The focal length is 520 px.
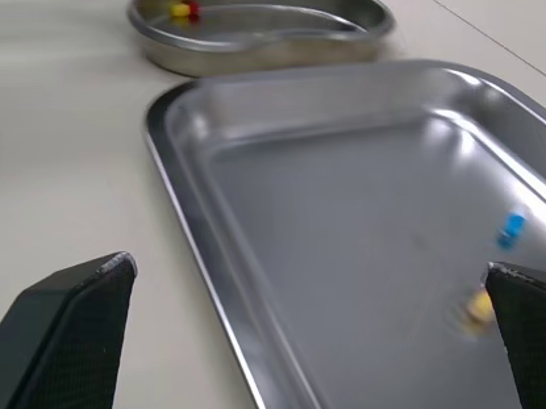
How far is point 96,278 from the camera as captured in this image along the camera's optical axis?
0.268 feet

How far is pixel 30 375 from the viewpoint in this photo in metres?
0.059

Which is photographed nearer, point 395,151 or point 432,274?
point 432,274

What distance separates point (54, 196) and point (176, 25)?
186 mm

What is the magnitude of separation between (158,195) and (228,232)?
1.62 inches

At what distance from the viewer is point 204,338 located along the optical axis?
6.70 inches

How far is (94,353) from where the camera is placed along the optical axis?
76 millimetres

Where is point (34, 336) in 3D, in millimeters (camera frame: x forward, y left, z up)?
(64, 30, -17)

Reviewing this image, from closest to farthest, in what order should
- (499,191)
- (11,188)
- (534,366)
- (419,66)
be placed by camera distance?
(534,366), (11,188), (499,191), (419,66)

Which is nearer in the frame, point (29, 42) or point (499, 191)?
point (499, 191)

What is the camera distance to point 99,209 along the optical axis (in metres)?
0.212

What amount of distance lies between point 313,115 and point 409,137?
0.055 metres

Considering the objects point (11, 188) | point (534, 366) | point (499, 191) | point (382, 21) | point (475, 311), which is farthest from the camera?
point (382, 21)

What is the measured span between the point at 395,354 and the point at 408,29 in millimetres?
302

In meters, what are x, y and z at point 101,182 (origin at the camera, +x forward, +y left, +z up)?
(0.226, 0.076, 0.010)

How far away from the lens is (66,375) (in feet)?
0.217

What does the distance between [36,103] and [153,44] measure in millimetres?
77

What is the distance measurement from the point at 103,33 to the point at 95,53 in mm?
28

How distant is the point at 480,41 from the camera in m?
0.407

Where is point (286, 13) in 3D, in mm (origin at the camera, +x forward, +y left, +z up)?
(388, -9, 141)

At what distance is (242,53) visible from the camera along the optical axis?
0.981ft

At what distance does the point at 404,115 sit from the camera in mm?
296
